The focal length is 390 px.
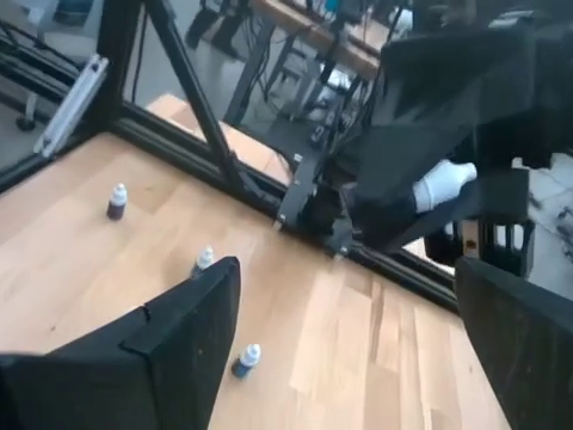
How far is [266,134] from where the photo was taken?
2.29 m

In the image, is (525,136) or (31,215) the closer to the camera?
(525,136)

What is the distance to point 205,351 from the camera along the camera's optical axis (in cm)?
8.1

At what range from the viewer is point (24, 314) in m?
0.36

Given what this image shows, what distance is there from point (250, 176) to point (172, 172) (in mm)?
126

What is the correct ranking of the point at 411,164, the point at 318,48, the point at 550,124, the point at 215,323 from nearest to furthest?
1. the point at 215,323
2. the point at 411,164
3. the point at 550,124
4. the point at 318,48

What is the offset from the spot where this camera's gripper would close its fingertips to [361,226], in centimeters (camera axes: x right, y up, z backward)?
(1.1, 1.4, -2.6)

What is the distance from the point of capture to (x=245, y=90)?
1934mm

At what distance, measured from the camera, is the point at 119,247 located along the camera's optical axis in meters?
0.46

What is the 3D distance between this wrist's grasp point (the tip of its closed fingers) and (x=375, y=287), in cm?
52.0

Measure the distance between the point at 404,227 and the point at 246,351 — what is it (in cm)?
29.7

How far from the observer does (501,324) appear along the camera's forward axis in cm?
7.5

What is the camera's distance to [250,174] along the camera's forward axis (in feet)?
2.14

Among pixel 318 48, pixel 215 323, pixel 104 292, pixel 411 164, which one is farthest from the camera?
pixel 318 48

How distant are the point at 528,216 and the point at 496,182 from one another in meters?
0.03

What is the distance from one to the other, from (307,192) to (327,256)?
11.7cm

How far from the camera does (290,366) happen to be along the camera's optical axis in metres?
0.44

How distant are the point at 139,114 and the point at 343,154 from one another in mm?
337

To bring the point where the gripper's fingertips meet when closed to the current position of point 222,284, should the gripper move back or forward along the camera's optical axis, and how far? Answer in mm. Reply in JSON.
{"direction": "back", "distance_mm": 19}

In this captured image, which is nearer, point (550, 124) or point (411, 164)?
point (411, 164)

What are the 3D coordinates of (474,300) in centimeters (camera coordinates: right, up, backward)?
(4.0, -1.8, -8.1)

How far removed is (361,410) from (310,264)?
21.1cm

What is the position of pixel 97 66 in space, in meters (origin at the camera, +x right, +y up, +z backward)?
(-0.255, 0.201, -0.531)

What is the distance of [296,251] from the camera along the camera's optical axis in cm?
58.6

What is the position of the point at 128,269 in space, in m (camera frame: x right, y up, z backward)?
(-0.177, -0.061, -0.443)

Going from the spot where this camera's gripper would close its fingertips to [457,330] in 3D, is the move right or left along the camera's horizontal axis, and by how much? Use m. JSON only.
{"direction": "right", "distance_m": 0.025}

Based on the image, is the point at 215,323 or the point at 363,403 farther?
the point at 363,403
